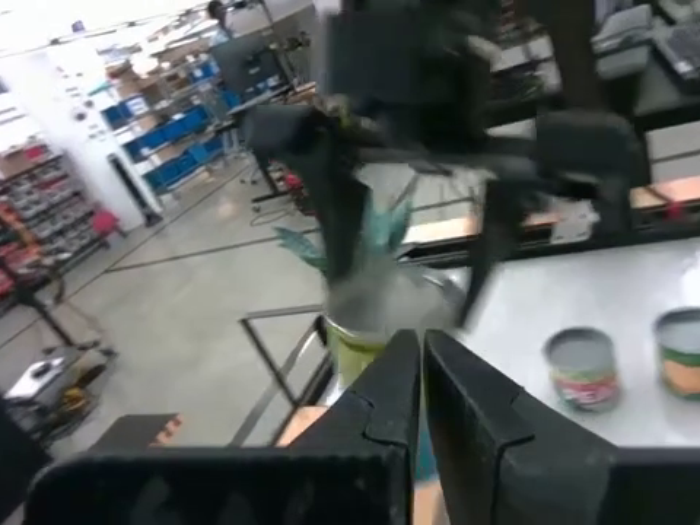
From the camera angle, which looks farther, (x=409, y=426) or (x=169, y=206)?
(x=169, y=206)

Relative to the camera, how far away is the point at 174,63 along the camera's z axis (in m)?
5.809

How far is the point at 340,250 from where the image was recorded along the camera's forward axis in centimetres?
25.5

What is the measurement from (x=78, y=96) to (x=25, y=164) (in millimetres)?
945

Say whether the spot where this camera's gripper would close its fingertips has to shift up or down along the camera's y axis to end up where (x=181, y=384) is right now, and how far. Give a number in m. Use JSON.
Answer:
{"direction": "down", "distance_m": 0.653}

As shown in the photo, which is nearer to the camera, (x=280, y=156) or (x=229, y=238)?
(x=280, y=156)

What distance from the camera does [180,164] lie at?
604.0cm

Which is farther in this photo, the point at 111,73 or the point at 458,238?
the point at 111,73

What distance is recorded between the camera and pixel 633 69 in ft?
2.943

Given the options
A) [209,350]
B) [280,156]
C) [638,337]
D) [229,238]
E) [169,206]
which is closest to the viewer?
[280,156]

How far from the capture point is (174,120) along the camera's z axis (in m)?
5.910

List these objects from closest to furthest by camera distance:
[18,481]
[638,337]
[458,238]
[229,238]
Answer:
[638,337]
[458,238]
[18,481]
[229,238]

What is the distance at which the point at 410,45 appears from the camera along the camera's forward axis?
17.0cm

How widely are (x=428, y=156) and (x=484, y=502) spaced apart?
0.195 metres

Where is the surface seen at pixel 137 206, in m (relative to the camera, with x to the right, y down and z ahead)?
(-2.531, -0.672, 5.798)

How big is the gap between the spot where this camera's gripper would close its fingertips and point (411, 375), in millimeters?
30

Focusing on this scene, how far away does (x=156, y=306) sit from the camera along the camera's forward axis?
383.0 cm

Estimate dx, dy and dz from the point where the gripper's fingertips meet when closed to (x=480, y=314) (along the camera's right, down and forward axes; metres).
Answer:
(0.163, 0.051, 0.531)

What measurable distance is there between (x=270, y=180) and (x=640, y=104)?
4628 millimetres

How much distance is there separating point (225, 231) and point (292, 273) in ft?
5.619

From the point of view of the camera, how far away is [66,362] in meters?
3.171

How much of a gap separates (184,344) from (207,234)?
211.7 centimetres

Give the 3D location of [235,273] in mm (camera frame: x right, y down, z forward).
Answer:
(-891, 86, 3761)

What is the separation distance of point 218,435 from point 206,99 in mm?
4909

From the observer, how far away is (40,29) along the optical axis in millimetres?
5081

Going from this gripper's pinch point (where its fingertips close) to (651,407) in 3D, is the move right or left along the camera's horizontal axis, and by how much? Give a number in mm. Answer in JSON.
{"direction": "right", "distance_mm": 262}

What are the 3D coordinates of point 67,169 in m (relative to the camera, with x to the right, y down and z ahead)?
(-3.058, -1.006, 5.290)
